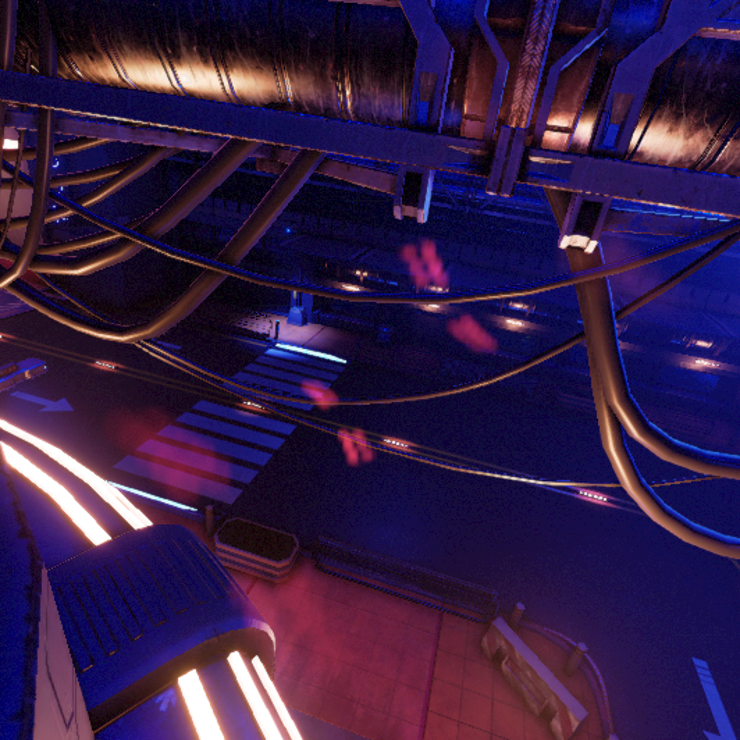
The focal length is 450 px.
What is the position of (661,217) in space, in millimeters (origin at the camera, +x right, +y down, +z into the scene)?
(2027, -1058, 3015)

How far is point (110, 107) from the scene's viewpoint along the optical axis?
3.17 meters

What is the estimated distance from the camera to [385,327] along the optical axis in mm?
27003

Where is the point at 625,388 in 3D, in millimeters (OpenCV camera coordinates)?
(2155, 157, 3673)

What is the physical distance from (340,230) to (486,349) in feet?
37.0

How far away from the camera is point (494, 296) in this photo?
3.57m

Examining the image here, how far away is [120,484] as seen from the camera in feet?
48.8

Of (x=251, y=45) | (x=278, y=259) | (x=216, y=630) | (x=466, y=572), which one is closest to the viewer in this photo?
(x=216, y=630)

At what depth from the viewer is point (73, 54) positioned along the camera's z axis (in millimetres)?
3752

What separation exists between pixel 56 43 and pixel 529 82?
12.4 feet

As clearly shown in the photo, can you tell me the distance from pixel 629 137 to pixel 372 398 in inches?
129

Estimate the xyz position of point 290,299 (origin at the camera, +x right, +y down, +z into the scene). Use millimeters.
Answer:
(-5239, -4665, 29678)

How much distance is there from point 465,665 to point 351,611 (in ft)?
10.0

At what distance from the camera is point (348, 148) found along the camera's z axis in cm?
282

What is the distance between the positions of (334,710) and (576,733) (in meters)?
5.32

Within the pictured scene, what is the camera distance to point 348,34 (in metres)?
3.00

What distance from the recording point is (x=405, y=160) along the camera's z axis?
275 centimetres

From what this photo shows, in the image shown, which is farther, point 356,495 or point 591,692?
point 356,495

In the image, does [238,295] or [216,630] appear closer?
[216,630]

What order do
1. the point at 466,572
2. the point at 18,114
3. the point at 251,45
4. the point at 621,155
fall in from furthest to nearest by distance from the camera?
the point at 466,572, the point at 18,114, the point at 251,45, the point at 621,155

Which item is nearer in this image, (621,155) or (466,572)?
(621,155)

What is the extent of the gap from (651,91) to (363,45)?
6.14ft

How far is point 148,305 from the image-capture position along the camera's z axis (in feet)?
93.3
